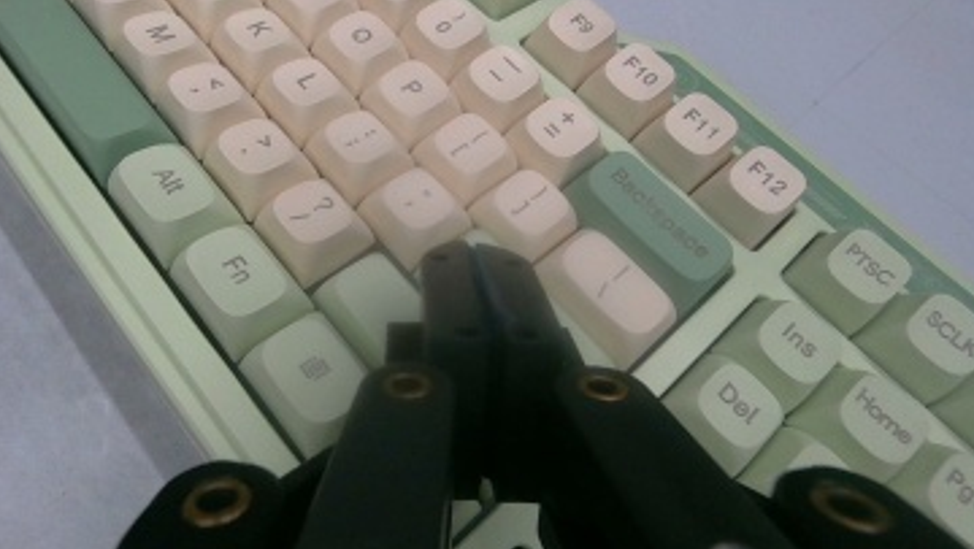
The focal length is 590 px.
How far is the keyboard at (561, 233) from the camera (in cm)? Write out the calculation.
Real size ≈ 21.1 cm
Edges: (11, 162), (961, 285)
Size in pixels = √((961 − 11)² + (285 − 162)²) = 958 px
Distance from the camera = focal length × real size ÷ size in pixels = 590 × 21.1 ÷ 958 = 13.0 cm
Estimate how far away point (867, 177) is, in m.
0.20
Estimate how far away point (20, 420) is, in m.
0.11
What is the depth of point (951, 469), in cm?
10.5
